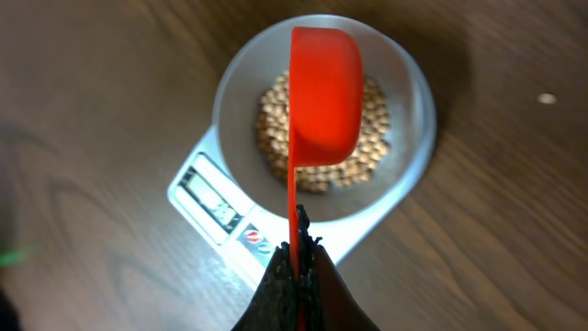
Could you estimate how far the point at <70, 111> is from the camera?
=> Approx. 12.8 inches.
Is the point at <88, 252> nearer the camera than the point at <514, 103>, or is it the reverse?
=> The point at <514, 103>.
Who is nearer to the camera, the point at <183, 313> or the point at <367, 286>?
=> The point at <367, 286>.
